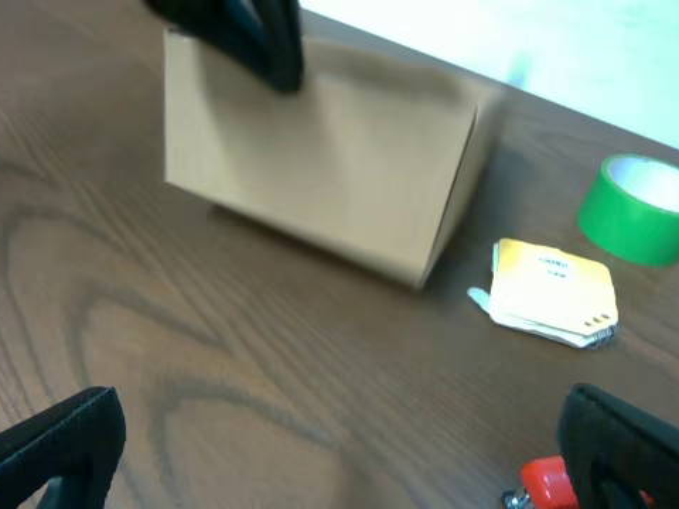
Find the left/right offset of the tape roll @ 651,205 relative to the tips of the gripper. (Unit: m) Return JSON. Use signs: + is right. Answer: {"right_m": 0.229}
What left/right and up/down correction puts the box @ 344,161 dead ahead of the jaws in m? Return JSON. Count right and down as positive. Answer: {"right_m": 0.002, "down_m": -0.009}
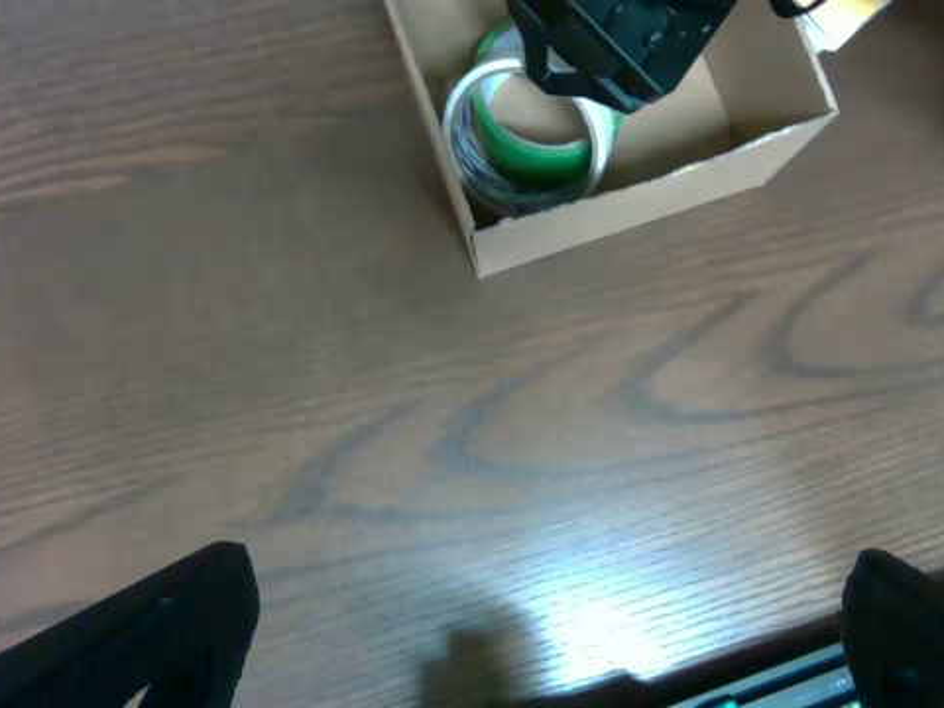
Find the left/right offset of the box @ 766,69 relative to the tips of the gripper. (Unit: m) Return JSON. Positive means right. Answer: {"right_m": 0.124}
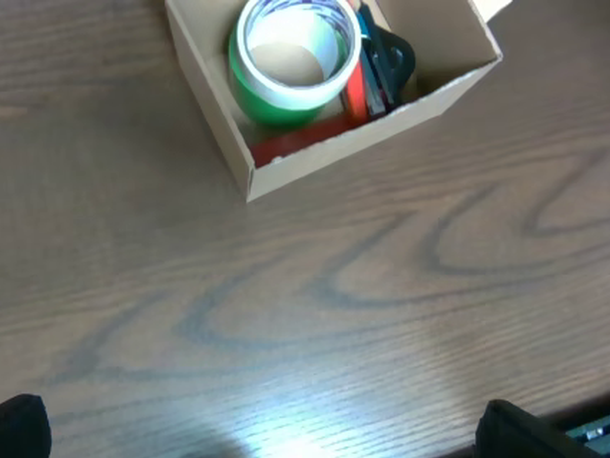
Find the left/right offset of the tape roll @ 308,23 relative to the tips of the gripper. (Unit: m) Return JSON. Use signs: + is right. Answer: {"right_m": 0.038}
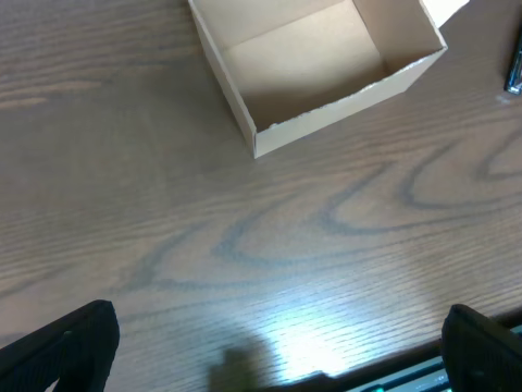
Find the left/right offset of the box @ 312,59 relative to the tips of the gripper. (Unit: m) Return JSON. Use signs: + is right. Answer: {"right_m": 0.040}
